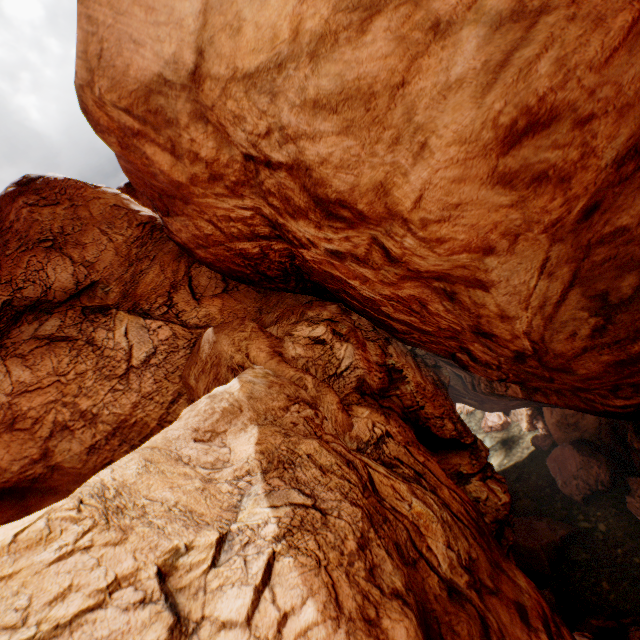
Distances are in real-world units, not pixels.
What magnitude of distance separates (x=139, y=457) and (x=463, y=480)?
11652 mm

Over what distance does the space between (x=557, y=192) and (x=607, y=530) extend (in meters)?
23.6

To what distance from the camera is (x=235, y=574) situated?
533 centimetres

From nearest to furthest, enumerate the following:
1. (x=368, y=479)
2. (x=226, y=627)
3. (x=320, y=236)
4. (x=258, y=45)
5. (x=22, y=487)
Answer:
1. (x=226, y=627)
2. (x=258, y=45)
3. (x=368, y=479)
4. (x=320, y=236)
5. (x=22, y=487)

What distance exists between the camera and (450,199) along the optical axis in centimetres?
752

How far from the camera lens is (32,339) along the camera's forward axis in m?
13.8

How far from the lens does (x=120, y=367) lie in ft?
45.1

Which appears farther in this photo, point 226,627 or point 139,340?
point 139,340

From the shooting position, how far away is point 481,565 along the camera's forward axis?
7199 millimetres

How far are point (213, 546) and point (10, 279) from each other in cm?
1812

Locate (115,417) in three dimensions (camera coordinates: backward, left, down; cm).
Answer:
(-1277, 816, 389)

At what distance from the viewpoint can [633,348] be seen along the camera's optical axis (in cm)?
848

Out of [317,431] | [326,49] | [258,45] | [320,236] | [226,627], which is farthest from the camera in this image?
[320,236]

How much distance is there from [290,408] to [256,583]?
5.14 m

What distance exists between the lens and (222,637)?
4.72m

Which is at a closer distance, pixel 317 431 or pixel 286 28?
pixel 286 28

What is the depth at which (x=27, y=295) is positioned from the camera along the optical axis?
52.3 feet

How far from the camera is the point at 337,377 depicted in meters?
12.9

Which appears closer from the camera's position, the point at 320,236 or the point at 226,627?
the point at 226,627

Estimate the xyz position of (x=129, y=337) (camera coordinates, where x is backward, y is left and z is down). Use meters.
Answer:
(-14.44, 8.59, 0.79)

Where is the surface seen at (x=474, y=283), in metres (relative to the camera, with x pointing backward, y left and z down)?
(-9.02, -4.36, -1.03)

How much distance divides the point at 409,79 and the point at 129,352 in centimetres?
1425

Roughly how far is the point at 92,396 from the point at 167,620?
10382 millimetres
